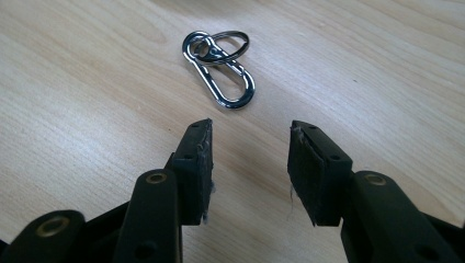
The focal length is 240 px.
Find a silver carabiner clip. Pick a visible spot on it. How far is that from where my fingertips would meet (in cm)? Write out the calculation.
Where the fingertips would meet: at (250, 145), depth ~ 11.2 cm
Silver carabiner clip: at (217, 57), depth ~ 13.1 cm
Forward = object depth - fingertip depth = 13.1 - 11.2 = 1.9 cm
Right of the fingertips ~ -1.7 cm
Down from the fingertips ~ -4.7 cm
Straight-line distance = sqrt(forward**2 + right**2 + down**2) = sqrt(1.9**2 + (-1.7)**2 + (-4.7)**2) = 5.3 cm
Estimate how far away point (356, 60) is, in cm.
13.8
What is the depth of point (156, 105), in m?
0.132
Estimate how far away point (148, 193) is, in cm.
6.4
